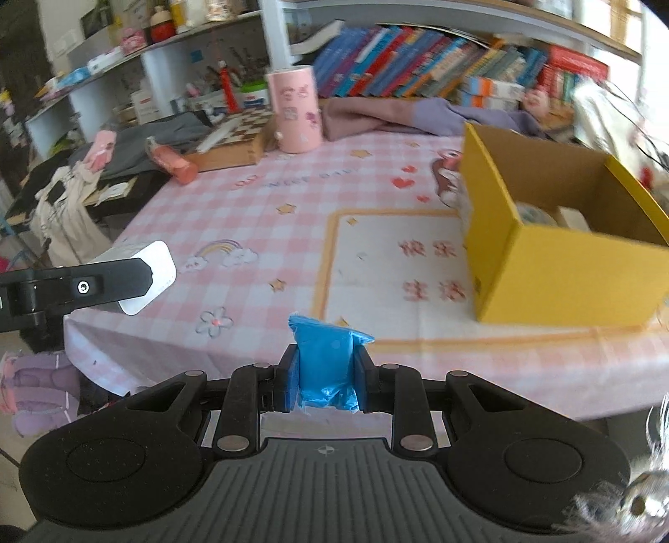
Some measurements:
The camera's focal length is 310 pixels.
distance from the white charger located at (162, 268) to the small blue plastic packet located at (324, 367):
8.9cm
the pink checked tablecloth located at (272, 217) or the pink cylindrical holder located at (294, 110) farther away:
the pink cylindrical holder
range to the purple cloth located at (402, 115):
54.9cm
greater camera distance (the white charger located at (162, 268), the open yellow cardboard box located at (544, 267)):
the open yellow cardboard box
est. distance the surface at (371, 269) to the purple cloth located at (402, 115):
40.3cm
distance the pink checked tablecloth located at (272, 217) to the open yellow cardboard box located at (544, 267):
32.7cm
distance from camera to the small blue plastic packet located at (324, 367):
12.1cm
